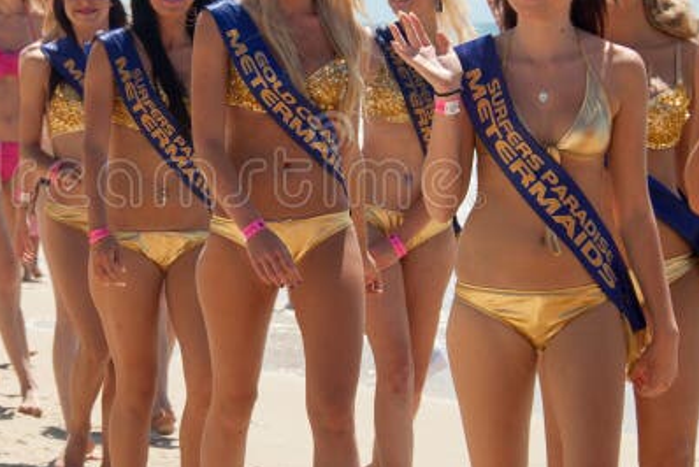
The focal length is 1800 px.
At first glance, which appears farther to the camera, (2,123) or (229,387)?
(2,123)

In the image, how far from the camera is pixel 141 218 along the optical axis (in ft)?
19.2

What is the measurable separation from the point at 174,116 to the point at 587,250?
199 centimetres

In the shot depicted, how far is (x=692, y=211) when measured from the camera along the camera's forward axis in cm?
483

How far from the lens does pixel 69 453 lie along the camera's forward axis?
284 inches

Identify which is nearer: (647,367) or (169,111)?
(647,367)

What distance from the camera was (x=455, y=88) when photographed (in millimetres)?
4315

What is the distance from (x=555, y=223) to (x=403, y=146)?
6.90 feet

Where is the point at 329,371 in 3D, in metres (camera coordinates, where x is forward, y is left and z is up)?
(4.95, 0.06, -0.38)

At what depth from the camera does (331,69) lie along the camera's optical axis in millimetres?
5166

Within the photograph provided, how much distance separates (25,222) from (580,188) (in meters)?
4.28

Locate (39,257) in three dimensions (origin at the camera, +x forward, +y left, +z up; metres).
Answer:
(17.51, 3.03, -0.24)

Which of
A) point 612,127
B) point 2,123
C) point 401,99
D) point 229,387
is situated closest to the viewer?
point 612,127

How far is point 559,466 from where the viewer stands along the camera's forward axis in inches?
191

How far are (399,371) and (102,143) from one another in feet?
4.30

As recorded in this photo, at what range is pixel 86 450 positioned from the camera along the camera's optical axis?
23.8ft

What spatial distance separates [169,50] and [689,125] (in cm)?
181

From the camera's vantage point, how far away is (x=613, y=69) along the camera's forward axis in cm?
432

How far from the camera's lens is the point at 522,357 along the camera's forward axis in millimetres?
4266

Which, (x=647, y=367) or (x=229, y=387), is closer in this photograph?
(x=647, y=367)

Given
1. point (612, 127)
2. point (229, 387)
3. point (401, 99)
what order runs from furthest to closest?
point (401, 99)
point (229, 387)
point (612, 127)

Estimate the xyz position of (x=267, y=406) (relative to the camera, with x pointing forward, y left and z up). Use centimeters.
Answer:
(941, 43, -90)

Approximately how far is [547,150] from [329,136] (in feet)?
3.16
